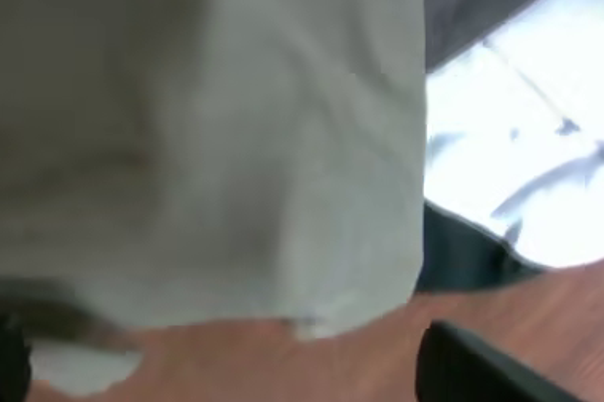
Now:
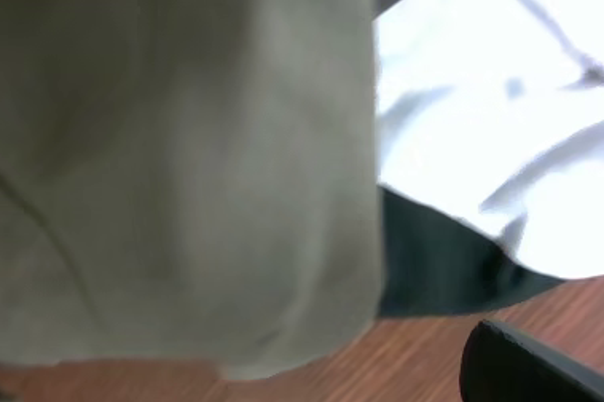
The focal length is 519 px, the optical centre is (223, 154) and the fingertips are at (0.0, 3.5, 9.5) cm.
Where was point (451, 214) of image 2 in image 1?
[471, 219]
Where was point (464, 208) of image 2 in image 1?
[480, 215]
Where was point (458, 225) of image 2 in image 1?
[476, 227]
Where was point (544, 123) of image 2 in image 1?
[535, 157]
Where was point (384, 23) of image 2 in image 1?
[427, 85]
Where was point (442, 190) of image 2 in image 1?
[464, 200]
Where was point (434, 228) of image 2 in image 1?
[457, 229]
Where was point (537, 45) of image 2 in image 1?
[531, 105]
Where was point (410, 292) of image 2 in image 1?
[438, 276]
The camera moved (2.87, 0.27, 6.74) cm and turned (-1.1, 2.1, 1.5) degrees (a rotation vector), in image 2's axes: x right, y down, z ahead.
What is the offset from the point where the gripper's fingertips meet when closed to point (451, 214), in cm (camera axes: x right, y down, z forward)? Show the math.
Same point in image 1: (471, 219)
Lens distortion: small
Without the rotation = (471, 219) rotated by (1.1, -2.1, -1.5) degrees = (449, 202)
Parallax in y = 202 − 214 = -12 px
Pixels from centre = 202 − 154 = 48 px
Depth = (focal length × move down − pixels from centre × move ahead) / parallax = (519 × 0.27 − 48 × 6.74) / (-12) = (140.13 − 323.52) / (-12) = -183.39 / (-12) = 15.3 cm
Right of the camera = (x − centre x) × depth / focal length = (451 − 223) × 15.3 / 519 = 6.7 cm
Down from the camera = (y − centre y) × depth / focal length = (214 − 154) × 15.3 / 519 = 1.8 cm
Offset = (right, down, depth) − fingertips = (6.7, 1.8, 15.3) − (0.0, 3.5, 9.5) = (6.7, -1.7, 5.8) cm
Would closing now pinch that exact spot? no
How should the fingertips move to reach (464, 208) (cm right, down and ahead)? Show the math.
Same point in image 1: (480, 215)
Lens distortion: small
Without the rotation = (480, 215) rotated by (1.1, -2.1, -1.5) degrees = (458, 198)
Parallax in y = 198 − 208 = -10 px
Pixels from centre = 198 − 154 = 44 px
Depth = (focal length × move down − pixels from centre × move ahead) / parallax = (519 × 0.27 − 44 × 6.74) / (-10) = (140.13 − 296.56) / (-10) = -156.43 / (-10) = 15.6 cm
Right of the camera = (x − centre x) × depth / focal length = (464 − 223) × 15.6 / 519 = 7.2 cm
Down from the camera = (y − centre y) × depth / focal length = (208 − 154) × 15.6 / 519 = 1.6 cm
Offset = (right, down, depth) − fingertips = (7.2, 1.6, 15.6) − (0.0, 3.5, 9.5) = (7.2, -1.9, 6.1) cm
Would closing now pinch that exact spot? no
